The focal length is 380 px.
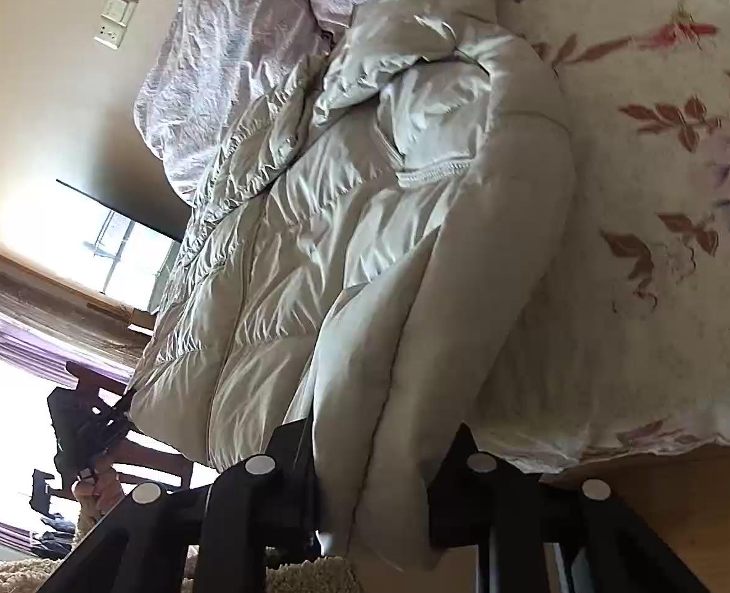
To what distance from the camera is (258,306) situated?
0.27 metres

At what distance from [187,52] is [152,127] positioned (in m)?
0.29

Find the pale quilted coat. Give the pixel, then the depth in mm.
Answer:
[372,241], 193 mm

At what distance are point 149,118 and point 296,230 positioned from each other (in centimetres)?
82.5

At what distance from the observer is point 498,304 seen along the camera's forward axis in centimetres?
10.0

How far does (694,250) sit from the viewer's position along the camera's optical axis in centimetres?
9.8

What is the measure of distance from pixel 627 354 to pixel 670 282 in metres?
0.03

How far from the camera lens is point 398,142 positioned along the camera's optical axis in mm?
218

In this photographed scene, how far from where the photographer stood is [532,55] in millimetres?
155

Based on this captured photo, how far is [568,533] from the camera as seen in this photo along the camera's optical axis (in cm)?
6.1

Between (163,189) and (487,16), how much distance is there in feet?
4.43

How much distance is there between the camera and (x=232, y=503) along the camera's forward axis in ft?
0.21

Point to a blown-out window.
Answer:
(8, 389)

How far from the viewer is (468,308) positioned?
9.6cm

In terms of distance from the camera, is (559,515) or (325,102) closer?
(559,515)

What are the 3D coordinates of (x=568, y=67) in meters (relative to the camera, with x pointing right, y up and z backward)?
(0.118, 0.134, -0.169)

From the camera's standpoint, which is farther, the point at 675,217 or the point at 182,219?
the point at 182,219

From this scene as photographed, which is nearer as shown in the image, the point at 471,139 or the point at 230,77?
the point at 471,139

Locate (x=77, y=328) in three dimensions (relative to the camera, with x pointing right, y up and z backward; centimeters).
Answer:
(-272.0, -30.5, -283.5)
